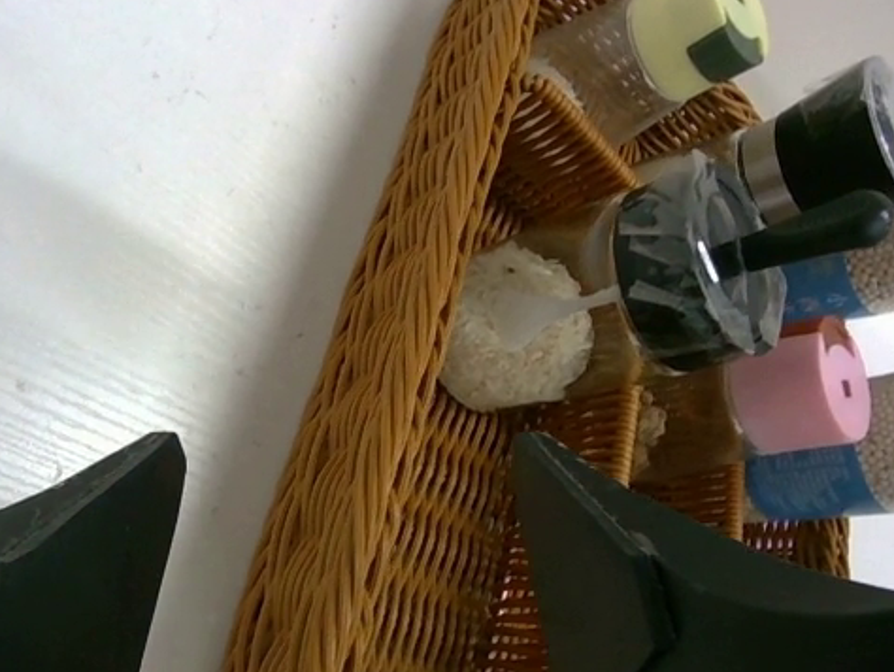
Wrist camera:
> Do we move right or left to line up with the yellow-green lid? Format: JSON
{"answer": "right"}
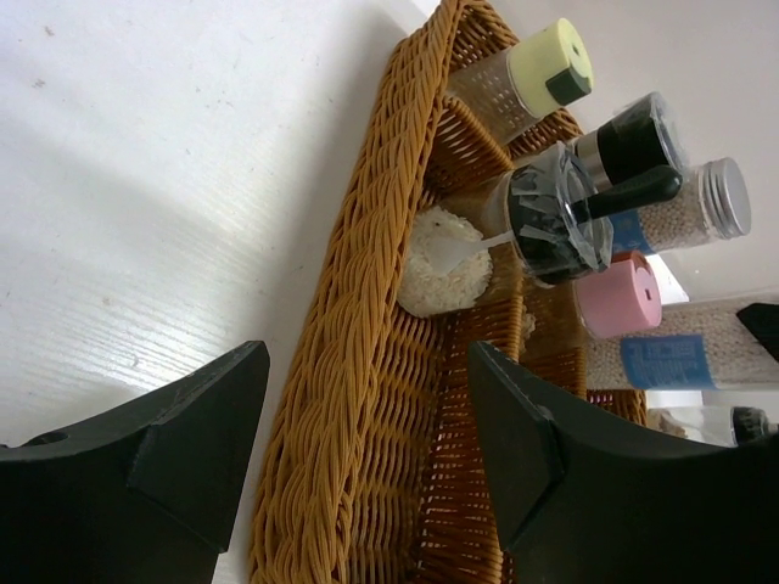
> Do we move right or left to line up with the silver lid at pixel (723, 179)? Format: JSON
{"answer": "right"}
